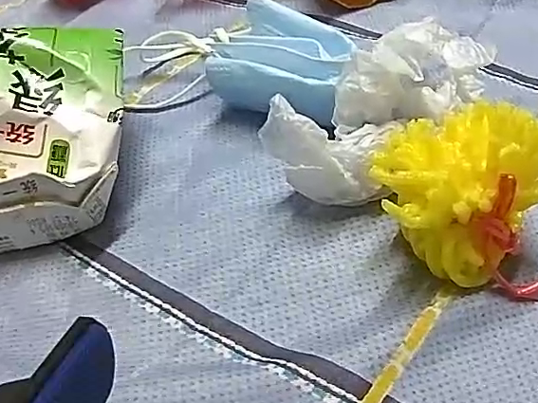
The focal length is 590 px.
<question>Cutting the print down the middle and keeping only the right piece, would you still have most of the yellow pompom?</question>
<answer>Yes</answer>
<question>If this photo were mirrored side-to-side, on which side of centre would the yellow pompom be: right or left?</question>
<answer>Left</answer>
